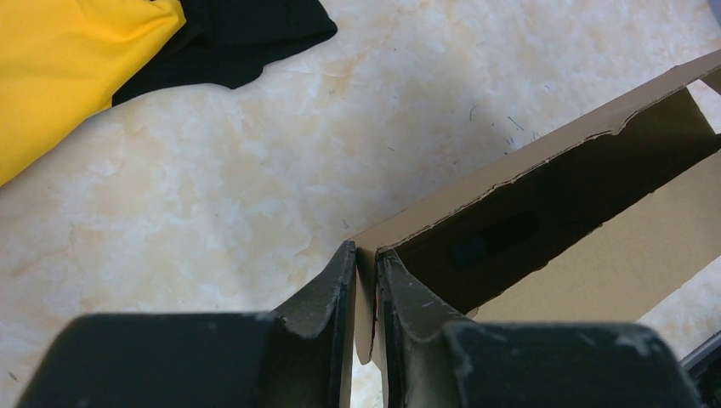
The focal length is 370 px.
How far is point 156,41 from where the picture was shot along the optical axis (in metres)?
0.303

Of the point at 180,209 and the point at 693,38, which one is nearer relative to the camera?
the point at 180,209

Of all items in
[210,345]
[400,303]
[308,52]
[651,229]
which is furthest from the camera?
[308,52]

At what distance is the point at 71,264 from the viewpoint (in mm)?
303

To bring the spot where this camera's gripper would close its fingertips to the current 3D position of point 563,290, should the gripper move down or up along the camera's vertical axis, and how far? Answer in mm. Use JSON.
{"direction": "down", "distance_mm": 25}

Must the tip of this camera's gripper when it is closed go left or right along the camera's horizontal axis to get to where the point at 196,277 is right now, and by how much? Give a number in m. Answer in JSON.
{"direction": "left", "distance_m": 0.150}

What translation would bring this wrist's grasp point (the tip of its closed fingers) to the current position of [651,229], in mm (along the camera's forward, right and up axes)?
(57, 162, 5)

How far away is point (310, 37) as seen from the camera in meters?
0.367

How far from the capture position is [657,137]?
26.6cm

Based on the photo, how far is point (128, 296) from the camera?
0.309 m

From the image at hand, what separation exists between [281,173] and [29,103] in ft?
0.632

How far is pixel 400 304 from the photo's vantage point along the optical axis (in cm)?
8.5

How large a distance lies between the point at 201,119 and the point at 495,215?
0.980 feet

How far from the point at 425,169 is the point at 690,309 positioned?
1.209ft

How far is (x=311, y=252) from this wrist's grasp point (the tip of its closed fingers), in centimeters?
20.7

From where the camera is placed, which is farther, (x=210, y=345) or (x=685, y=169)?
(x=685, y=169)

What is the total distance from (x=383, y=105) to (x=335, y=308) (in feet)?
1.069

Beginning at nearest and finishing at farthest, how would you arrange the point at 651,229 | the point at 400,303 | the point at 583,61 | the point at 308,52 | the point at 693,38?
the point at 400,303 < the point at 651,229 < the point at 308,52 < the point at 583,61 < the point at 693,38

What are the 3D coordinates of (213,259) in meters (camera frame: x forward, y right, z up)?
(0.328, -0.137, -0.050)

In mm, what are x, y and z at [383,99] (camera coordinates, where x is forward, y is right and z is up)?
(383, 17, 109)

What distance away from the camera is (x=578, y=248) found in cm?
19.2

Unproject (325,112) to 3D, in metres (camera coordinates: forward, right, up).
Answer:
(0.368, -0.041, 0.092)

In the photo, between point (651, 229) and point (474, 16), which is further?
point (474, 16)

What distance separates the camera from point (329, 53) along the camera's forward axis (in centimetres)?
37.7

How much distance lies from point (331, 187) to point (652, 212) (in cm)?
25.1

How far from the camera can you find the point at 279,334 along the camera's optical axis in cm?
3.7

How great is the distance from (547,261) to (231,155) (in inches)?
10.98
